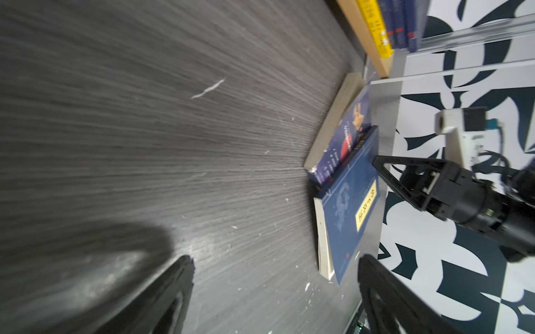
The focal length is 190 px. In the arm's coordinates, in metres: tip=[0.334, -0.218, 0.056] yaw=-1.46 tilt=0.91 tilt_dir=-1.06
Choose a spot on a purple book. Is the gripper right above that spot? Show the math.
Purple book: at (355, 123)
Going straight down, the gripper lands at: (219, 235)
Error right in the image ≈ 0.190 m
Error up in the image ≈ 0.071 m
Image right, in the arm's axes = (cos(yaw), sin(yaw)) = (cos(-1.46), sin(-1.46)) = (0.111, -0.994)
Image up, in the arm's axes = (-sin(yaw), cos(yaw)) = (0.994, 0.111)
Move = error right · image right + error up · image up = 0.190 · (0.111, -0.994) + 0.071 · (0.994, 0.111) = (0.092, -0.181) m
Goal = tip + move = (0.334, -0.218) + (0.092, -0.181) = (0.426, -0.399) m
Distance to move = √(0.092² + (-0.181)²) = 0.203 m
Lined up (within 0.02 m)? 0.203 ≥ 0.02, so no
